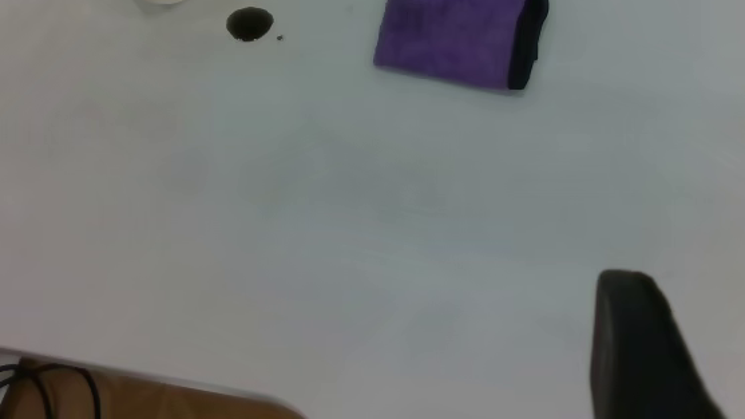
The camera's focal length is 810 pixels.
Q1. How wide does the stain at (248, 23) measure?
A1. About 0.034 meters, judging by the image.

Q2. Let me know the depth of the stain at (248, 23).
A2. It's about 0.599 meters away.

